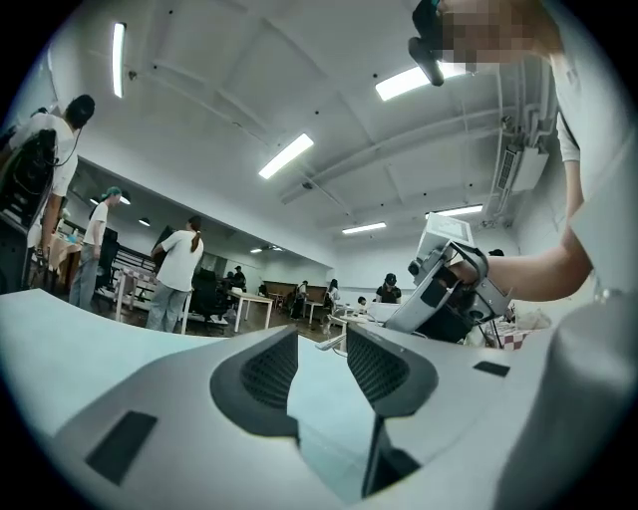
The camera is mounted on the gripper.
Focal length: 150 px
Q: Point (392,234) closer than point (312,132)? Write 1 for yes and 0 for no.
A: 0
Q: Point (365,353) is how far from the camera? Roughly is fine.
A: 9 cm.
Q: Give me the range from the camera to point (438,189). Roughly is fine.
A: 291 cm.
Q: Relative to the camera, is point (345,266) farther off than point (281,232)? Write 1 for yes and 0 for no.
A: 1
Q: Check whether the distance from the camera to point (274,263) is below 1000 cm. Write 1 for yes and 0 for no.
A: 1
